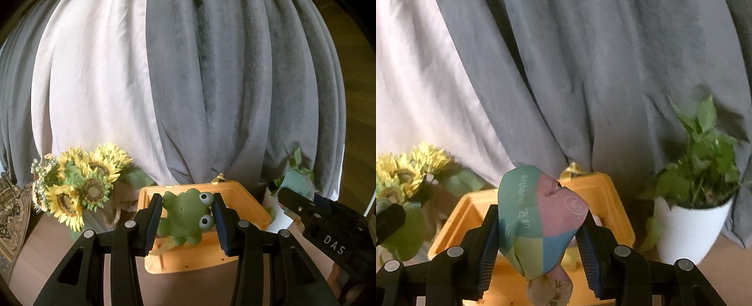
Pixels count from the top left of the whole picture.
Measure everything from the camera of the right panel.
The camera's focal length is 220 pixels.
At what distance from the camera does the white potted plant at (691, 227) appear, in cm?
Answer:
The white potted plant at (691, 227) sits about 26.3 centimetres away.
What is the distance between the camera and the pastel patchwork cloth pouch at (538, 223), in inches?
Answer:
Looks like 3.6 inches.
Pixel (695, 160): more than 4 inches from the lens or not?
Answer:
Yes.
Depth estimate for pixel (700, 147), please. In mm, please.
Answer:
Looks like 247 millimetres.
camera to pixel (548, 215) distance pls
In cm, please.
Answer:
The depth is 9.3 centimetres.
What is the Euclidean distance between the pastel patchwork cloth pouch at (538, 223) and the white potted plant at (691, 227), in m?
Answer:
That's roughly 0.270 metres.
